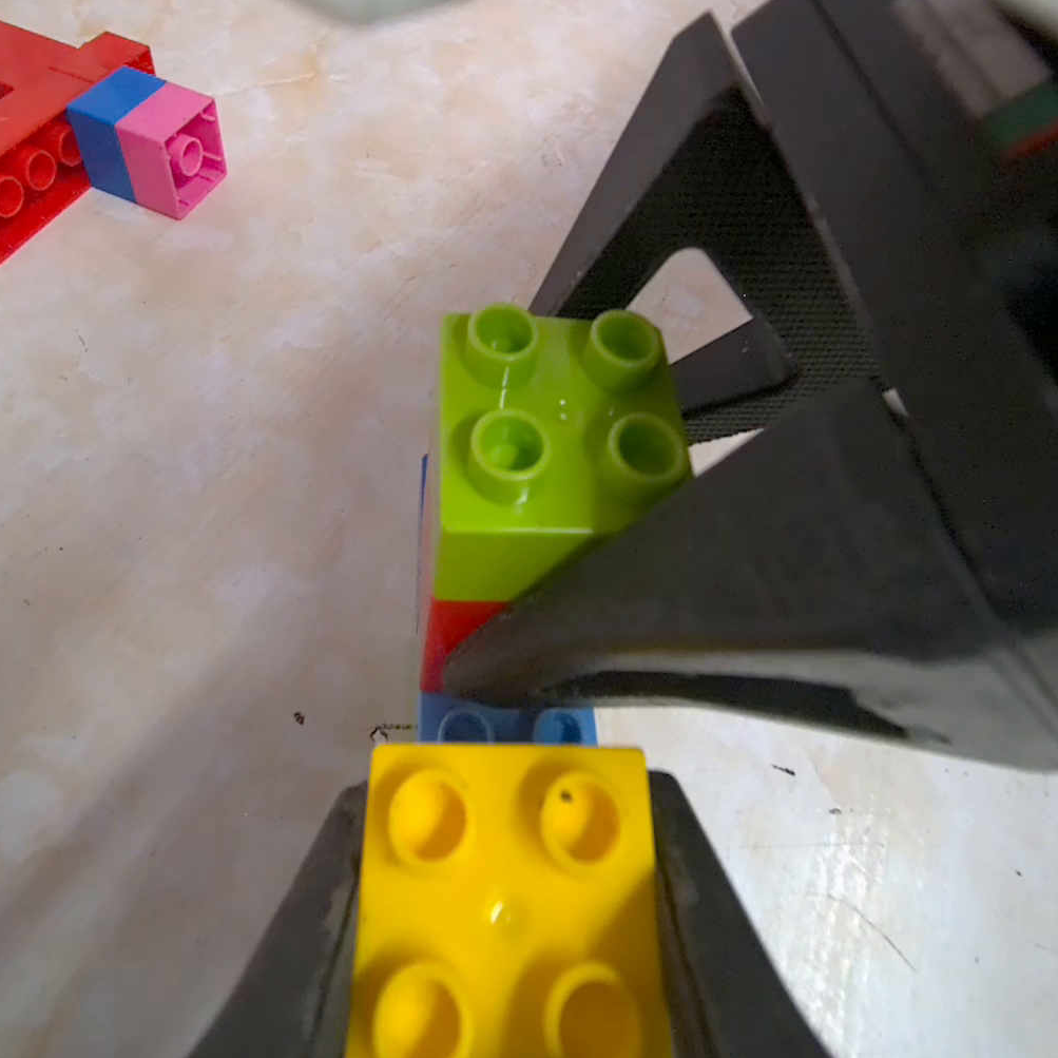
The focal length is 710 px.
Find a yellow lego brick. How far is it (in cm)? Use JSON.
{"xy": [510, 951], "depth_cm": 7.1}
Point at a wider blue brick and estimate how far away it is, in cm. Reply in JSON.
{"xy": [130, 87], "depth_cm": 25.6}
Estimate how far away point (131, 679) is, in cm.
17.2
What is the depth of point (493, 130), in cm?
33.4
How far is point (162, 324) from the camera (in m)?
0.24
